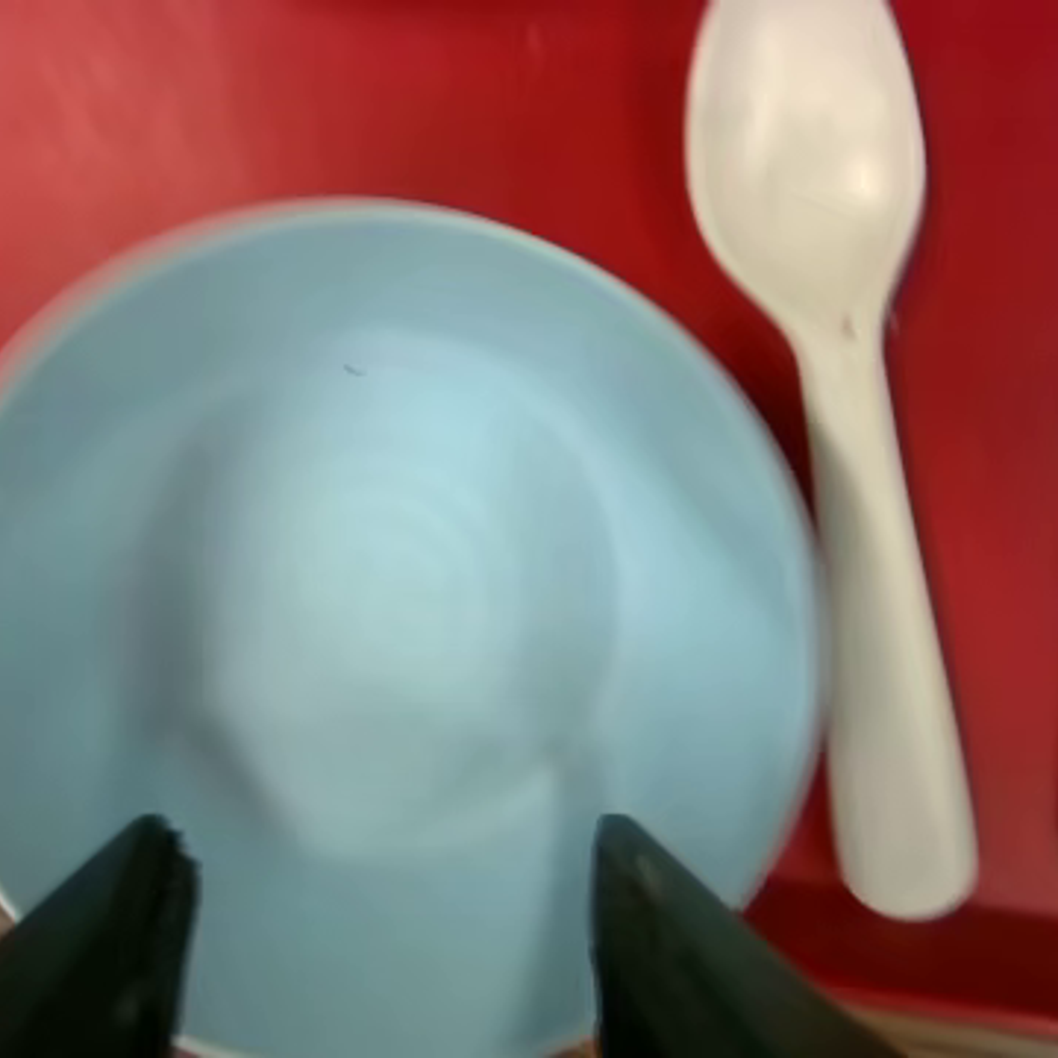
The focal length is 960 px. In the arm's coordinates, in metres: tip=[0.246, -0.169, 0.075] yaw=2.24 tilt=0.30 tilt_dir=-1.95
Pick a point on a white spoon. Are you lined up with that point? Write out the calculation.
White spoon: pixel (806, 151)
Going straight down, the gripper lands at: (443, 667)
Error right in the picture ≈ 0.052 m
Error up in the picture ≈ 0.080 m
Picture right, in the arm's axes = (cos(yaw), sin(yaw)) = (cos(2.24), sin(2.24)) = (-0.620, 0.784)
Picture up, in the arm's axes = (-sin(yaw), cos(yaw)) = (-0.784, -0.620)
Move = error right · picture right + error up · picture up = 0.052 · (-0.620, 0.784) + 0.080 · (-0.784, -0.620) = (-0.095, -0.009) m
Goal = tip + move = (0.246, -0.169) + (-0.095, -0.009) = (0.151, -0.178) m
Length of the move = √((-0.095)² + (-0.009)²) = 0.095 m
Lined up (within 0.02 m)? 0.095 ≥ 0.02, so no
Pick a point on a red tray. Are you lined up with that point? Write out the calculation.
Red tray: pixel (27, 130)
Going straight down, the gripper lands at: (443, 667)
Error right in the picture ≈ -0.079 m
Error up in the picture ≈ 0.088 m
Picture right, in the arm's axes = (cos(yaw), sin(yaw)) = (cos(2.24), sin(2.24)) = (-0.620, 0.784)
Picture up, in the arm's axes = (-sin(yaw), cos(yaw)) = (-0.784, -0.620)
Move = error right · picture right + error up · picture up = -0.079 · (-0.620, 0.784) + 0.088 · (-0.784, -0.620) = (-0.020, -0.116) m
Goal = tip + move = (0.246, -0.169) + (-0.020, -0.116) = (0.226, -0.285) m
Length of the move = √((-0.020)² + (-0.116)²) = 0.118 m
Lined up (within 0.02 m)? 0.118 ≥ 0.02, so no
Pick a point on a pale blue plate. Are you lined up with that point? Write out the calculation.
Pale blue plate: pixel (362, 568)
Going straight down, the gripper lands at: (443, 667)
Error right in the picture ≈ -0.013 m
Error up in the picture ≈ 0.016 m
Picture right, in the arm's axes = (cos(yaw), sin(yaw)) = (cos(2.24), sin(2.24)) = (-0.620, 0.784)
Picture up, in the arm's axes = (-sin(yaw), cos(yaw)) = (-0.784, -0.620)
Move = error right · picture right + error up · picture up = -0.013 · (-0.620, 0.784) + 0.016 · (-0.784, -0.620) = (-0.004, -0.020) m
Goal = tip + move = (0.246, -0.169) + (-0.004, -0.020) = (0.242, -0.189) m
Length of the move = √((-0.004)² + (-0.020)²) = 0.02040 m
Lined up (within 0.02 m)? 0.02040 ≥ 0.02, so no
